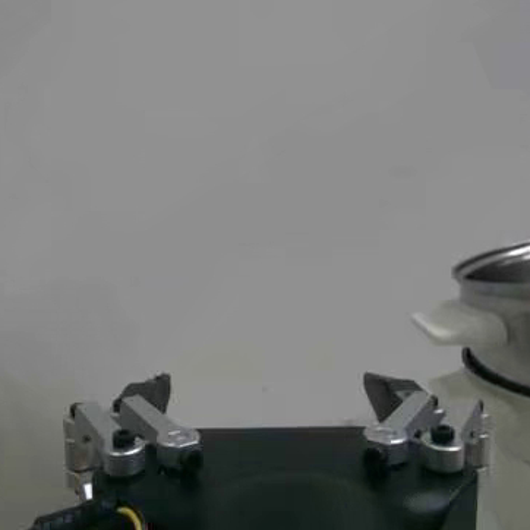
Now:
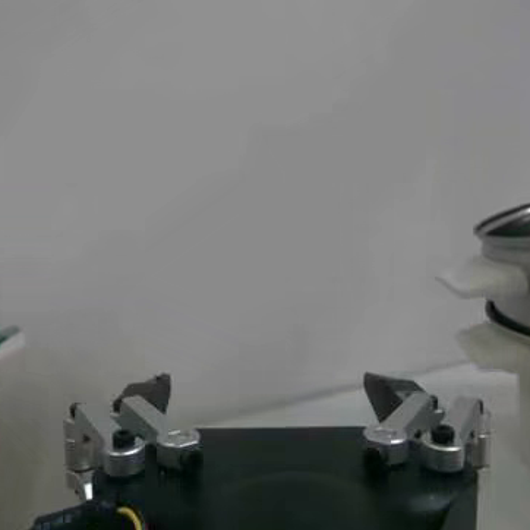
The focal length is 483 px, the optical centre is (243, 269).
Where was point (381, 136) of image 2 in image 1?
[362, 171]
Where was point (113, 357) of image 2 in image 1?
[72, 386]
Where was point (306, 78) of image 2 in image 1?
[288, 108]
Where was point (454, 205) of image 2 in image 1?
[433, 245]
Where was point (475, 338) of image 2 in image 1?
[450, 388]
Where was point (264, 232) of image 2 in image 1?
[238, 261]
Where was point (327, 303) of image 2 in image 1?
[299, 339]
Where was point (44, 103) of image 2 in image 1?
[18, 116]
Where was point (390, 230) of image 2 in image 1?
[367, 267]
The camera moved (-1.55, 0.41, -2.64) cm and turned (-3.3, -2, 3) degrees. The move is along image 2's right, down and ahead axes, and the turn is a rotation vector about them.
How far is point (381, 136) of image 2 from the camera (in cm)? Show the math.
Same point in image 1: (362, 171)
Lens distortion: small
Without the rotation = (362, 171) rotated by (3.3, 2, -3) degrees = (376, 134)
Parallax in x = 376 − 381 = -5 px, too small to triangulate
Depth by eye ≈ 65.2 cm
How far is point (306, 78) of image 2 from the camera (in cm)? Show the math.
Same point in image 1: (288, 108)
Lens distortion: small
Without the rotation = (288, 108) rotated by (3.3, 2, -3) degrees = (297, 73)
Parallax in x = 297 − 306 = -9 px, too small to triangulate
Depth by eye ≈ 64.8 cm
